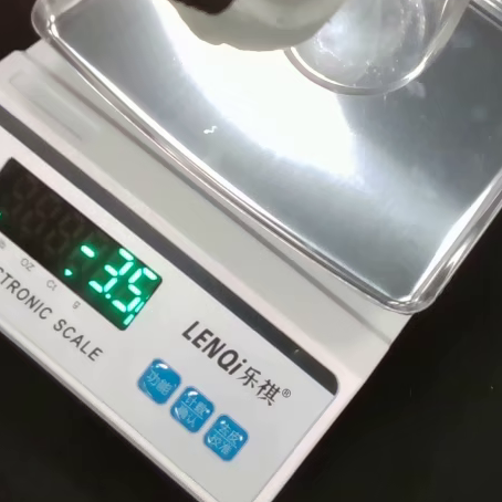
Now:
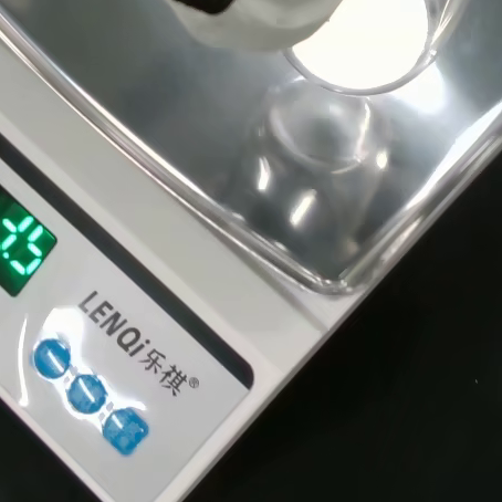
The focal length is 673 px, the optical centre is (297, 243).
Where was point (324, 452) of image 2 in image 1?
[372, 456]
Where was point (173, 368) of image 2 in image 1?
[267, 382]
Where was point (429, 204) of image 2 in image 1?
[468, 236]
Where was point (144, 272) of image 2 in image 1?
[239, 302]
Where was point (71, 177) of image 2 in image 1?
[172, 226]
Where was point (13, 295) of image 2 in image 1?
[122, 329]
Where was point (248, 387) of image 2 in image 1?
[333, 393]
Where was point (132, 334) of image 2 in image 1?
[230, 355]
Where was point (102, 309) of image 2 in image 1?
[203, 335]
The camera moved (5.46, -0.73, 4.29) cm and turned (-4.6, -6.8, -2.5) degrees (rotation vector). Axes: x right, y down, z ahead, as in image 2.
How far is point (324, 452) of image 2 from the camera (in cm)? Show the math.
Same point in image 1: (372, 456)
Lens distortion: small
Corrected for the turn = (372, 456) rotated by (4.6, 6.8, 2.5) degrees = (443, 406)
Shift in x = 443 − 324 = 119 px
Pixels from centre = 443 − 297 = 146 px
Depth = (focal length × move right − pixels from centre × move ahead) / shift = (673 × 5.46 − 146 × 4.29) / 119 = (3674.58 − 626.34) / 119 = 3048.24 / 119 = 25.6 cm
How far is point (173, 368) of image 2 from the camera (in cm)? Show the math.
Same point in image 1: (267, 382)
Lens distortion: small
Corrected for the turn = (267, 382) rotated by (4.6, 6.8, 2.5) degrees = (342, 327)
Shift in x = 342 − 173 = 169 px
Pixels from centre = 342 − 297 = 45 px
Depth = (focal length × move right − pixels from centre × move ahead) / shift = (673 × 5.46 − 45 × 4.29) / 169 = (3674.58 − 193.05) / 169 = 3481.53 / 169 = 20.6 cm
